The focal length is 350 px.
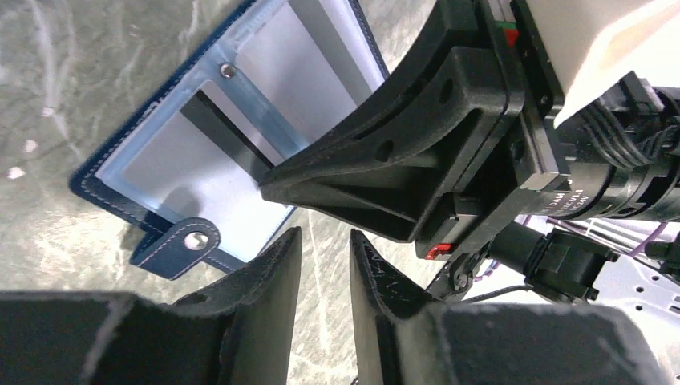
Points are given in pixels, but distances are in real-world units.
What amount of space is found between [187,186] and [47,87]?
0.06 metres

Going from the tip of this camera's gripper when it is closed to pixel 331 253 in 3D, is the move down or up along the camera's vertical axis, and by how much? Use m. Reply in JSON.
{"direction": "down", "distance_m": 0.027}

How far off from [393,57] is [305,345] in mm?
234

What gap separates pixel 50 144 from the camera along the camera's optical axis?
0.405 ft

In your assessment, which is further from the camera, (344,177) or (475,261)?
(475,261)

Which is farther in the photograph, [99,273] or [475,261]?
[475,261]

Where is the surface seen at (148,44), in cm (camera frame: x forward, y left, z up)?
(13.2, 7.3, 5.8)

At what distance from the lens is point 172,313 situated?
0.04 meters

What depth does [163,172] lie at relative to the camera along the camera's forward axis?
0.15m

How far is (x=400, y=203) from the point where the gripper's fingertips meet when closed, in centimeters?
3.7

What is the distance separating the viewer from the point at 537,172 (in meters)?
0.09

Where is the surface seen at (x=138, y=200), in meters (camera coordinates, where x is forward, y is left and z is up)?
(0.145, 0.085, -0.002)

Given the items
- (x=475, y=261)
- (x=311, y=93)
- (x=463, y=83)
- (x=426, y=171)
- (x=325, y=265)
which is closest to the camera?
(x=463, y=83)

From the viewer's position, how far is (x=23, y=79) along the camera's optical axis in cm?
11.2

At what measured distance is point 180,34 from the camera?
0.14m

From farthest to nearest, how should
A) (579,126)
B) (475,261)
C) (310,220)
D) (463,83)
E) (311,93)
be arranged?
1. (475,261)
2. (310,220)
3. (311,93)
4. (579,126)
5. (463,83)

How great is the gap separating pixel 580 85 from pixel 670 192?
0.249 feet

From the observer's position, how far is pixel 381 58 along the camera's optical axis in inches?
8.51

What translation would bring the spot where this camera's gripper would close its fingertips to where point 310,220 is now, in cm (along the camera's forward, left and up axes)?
(8.6, 1.3, 0.0)

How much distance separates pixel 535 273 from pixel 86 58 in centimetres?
47.6

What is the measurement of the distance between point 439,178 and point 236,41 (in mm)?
103

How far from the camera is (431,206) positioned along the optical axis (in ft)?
0.46

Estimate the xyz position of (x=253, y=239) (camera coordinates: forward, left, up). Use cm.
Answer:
(20.2, 5.0, -2.6)

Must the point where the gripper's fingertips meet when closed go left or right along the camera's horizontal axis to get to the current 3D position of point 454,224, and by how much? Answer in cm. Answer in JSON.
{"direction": "right", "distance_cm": 5.1}

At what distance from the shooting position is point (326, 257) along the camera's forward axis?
0.26 m

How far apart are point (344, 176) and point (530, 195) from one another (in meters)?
0.07

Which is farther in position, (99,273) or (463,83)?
(99,273)
